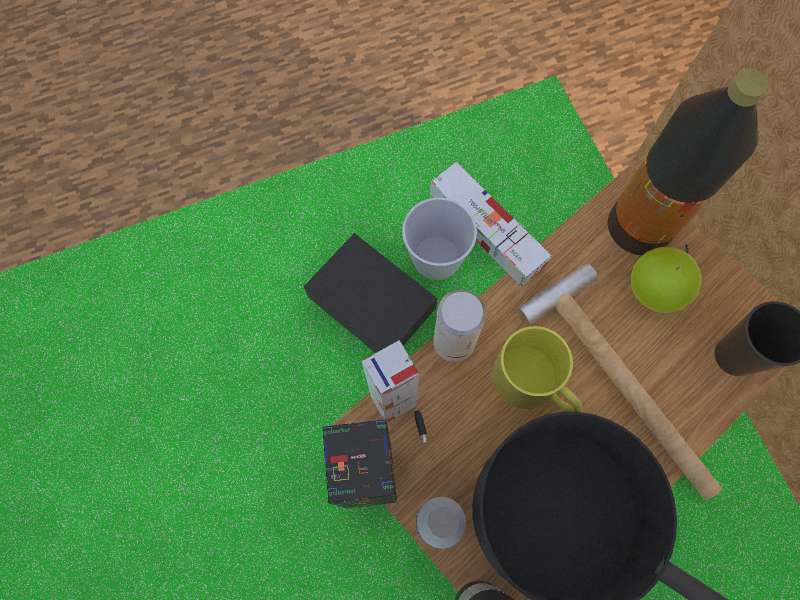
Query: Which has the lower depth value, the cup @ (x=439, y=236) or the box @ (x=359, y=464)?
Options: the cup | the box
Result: the box
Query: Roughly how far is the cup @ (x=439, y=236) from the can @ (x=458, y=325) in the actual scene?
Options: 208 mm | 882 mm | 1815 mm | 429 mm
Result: 208 mm
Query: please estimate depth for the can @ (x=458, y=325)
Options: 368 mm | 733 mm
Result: 733 mm
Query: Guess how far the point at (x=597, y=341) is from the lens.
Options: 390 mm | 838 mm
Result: 838 mm
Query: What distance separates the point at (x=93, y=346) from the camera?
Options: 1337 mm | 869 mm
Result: 869 mm
